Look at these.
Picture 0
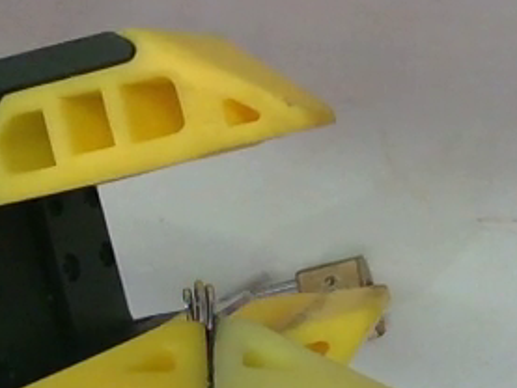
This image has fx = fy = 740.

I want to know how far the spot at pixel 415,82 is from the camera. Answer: 27.4 cm
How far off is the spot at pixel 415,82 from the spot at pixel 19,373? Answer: 17.8 cm
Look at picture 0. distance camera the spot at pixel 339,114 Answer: 28.7 cm
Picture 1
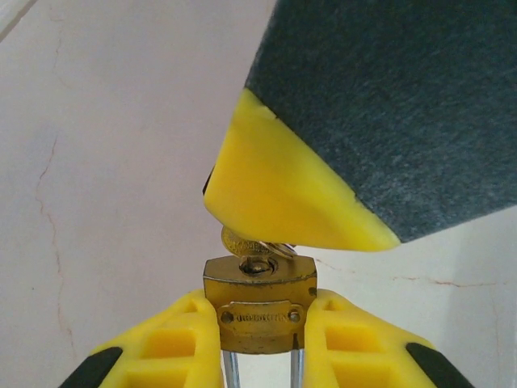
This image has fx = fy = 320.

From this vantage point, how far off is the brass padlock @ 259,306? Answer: 8.0 cm
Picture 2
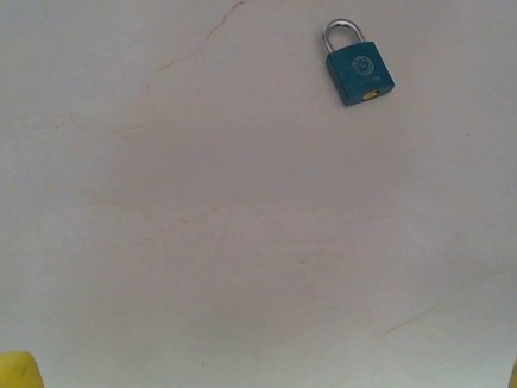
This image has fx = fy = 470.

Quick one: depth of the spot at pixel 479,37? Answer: 23.4 cm
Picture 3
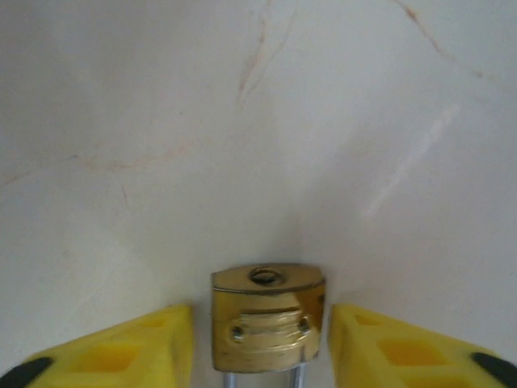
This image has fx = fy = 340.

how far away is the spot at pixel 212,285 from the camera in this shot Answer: 8.6 cm
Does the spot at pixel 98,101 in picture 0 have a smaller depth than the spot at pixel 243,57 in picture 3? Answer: no
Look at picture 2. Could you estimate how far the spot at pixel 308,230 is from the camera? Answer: 20.0 cm
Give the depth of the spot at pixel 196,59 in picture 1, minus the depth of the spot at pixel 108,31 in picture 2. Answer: 10.8 cm
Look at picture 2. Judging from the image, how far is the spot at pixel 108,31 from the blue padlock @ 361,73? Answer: 11.9 cm
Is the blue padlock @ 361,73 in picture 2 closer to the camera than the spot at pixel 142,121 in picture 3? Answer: no
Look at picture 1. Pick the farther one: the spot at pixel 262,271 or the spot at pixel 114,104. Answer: the spot at pixel 114,104
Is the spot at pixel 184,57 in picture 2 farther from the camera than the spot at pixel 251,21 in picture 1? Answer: no
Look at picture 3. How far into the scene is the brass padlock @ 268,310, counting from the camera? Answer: 8.1 cm
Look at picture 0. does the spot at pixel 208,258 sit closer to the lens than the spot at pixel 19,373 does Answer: no
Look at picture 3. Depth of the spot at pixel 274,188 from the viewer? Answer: 8.9 cm
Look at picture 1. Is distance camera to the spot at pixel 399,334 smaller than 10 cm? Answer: yes
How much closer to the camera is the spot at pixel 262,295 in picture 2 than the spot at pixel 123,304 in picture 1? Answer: 4.0 cm
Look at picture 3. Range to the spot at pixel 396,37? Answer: 8.1 cm
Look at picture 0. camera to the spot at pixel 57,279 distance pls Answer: 17.1 cm
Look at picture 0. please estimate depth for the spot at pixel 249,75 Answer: 12.6 cm
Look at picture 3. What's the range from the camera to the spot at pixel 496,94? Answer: 8.6 cm
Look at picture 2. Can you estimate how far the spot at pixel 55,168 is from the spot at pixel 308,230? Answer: 11.1 cm
